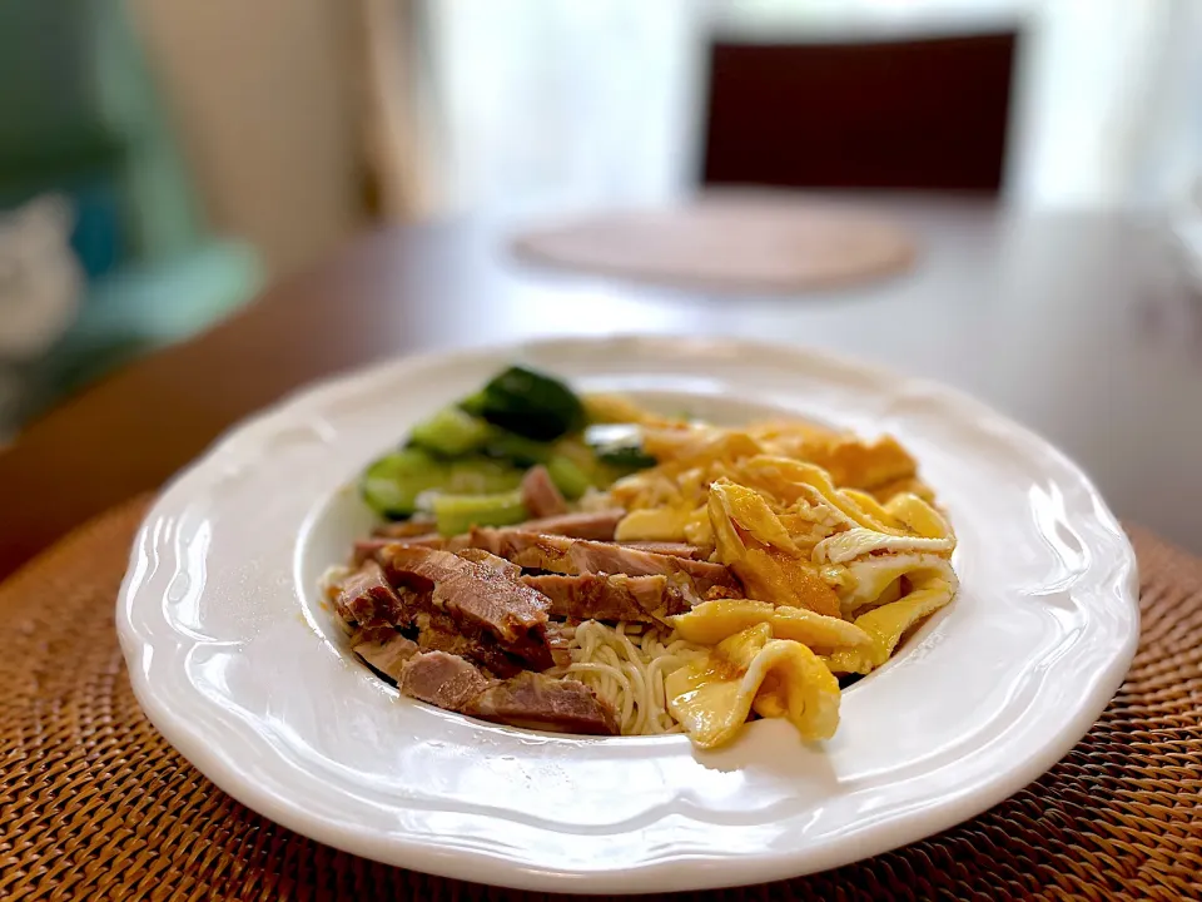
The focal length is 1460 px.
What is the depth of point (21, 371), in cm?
157.2
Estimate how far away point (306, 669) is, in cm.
67.6
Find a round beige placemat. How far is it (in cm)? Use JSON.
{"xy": [728, 244], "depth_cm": 136.5}
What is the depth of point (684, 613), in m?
0.727
